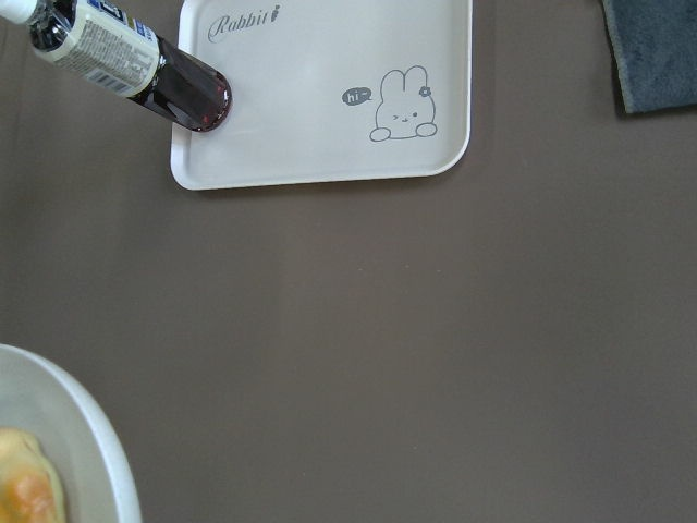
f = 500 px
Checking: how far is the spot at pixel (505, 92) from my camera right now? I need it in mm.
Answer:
400
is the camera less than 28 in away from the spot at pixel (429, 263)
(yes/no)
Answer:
yes
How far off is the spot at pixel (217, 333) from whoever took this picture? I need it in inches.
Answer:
19.5
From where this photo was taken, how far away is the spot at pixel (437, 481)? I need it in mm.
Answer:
397
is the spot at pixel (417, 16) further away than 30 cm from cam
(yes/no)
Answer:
yes
